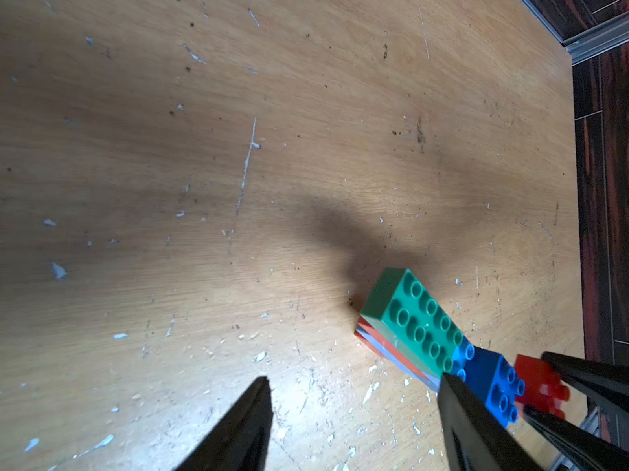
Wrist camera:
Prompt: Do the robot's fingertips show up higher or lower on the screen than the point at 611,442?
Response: higher

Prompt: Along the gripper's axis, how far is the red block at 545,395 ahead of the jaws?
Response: 4.8 cm

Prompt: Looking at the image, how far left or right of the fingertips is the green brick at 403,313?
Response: right: 2.9 cm

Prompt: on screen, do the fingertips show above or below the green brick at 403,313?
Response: below

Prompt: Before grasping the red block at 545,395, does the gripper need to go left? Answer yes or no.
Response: no

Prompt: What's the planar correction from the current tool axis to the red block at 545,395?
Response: right: 12.7 cm, down: 7.5 cm

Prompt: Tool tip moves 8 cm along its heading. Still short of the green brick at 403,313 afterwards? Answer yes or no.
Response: no

